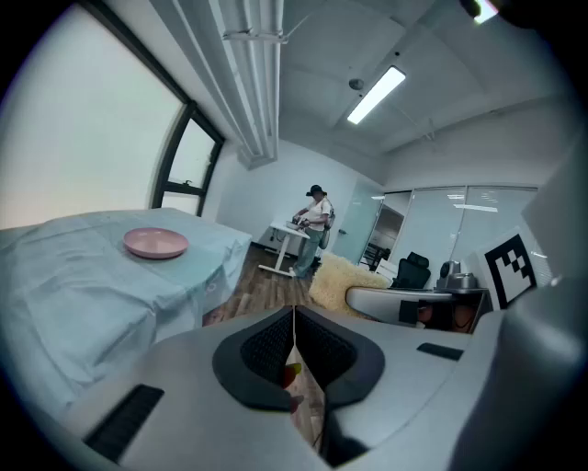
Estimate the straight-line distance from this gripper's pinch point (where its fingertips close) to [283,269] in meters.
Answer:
2.376

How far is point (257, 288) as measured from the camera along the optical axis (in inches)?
65.19

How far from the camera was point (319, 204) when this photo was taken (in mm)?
2133

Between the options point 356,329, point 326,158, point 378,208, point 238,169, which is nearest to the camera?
point 356,329

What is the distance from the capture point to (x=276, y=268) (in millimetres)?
2189

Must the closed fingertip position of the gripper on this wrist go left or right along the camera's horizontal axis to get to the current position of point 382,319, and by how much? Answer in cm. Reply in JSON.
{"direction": "right", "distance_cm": 6.9}

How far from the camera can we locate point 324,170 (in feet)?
9.277

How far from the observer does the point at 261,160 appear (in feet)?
8.604

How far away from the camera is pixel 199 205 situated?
1.783 m

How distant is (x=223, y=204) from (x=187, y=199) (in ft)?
1.932

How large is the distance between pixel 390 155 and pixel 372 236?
2253 millimetres

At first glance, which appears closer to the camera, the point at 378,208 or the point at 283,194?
the point at 283,194

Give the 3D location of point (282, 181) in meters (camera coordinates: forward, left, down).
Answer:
(2.766, 0.242, -1.146)

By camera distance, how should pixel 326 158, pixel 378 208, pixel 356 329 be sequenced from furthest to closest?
pixel 378 208, pixel 326 158, pixel 356 329

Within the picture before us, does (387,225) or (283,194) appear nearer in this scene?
(283,194)

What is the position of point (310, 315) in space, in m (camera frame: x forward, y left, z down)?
(0.088, -0.011, 0.055)

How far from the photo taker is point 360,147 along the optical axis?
2.793 meters

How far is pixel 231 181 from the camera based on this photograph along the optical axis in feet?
6.648

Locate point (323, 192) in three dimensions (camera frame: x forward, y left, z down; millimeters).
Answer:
(2140, -474, -706)

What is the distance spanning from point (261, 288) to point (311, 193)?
1576 mm

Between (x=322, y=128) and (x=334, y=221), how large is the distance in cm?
213.5

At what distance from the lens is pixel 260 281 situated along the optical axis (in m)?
1.842

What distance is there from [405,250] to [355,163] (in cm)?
218.6

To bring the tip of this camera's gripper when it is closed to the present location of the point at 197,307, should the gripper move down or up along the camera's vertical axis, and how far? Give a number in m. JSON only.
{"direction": "down", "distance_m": 0.162}

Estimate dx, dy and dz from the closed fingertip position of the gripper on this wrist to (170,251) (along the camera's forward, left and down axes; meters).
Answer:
(0.292, 0.452, 0.000)

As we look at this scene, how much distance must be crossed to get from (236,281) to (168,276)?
561 mm

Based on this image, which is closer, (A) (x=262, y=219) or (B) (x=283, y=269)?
(B) (x=283, y=269)
